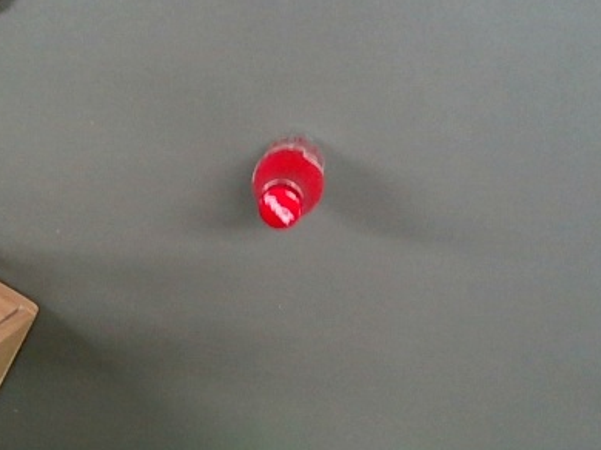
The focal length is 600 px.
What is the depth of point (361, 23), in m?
0.495
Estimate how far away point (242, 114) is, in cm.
52.7
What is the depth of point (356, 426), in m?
0.619
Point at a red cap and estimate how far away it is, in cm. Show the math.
Location: (281, 204)
Opposite edges: (279, 184), (279, 227)
Size in the image = 227 - 184 = 43 px
Actual size ≈ 2.6 cm
Distance from the camera = focal length × actual size / size in the image = 600 × 2.6 / 43 = 36.3 cm
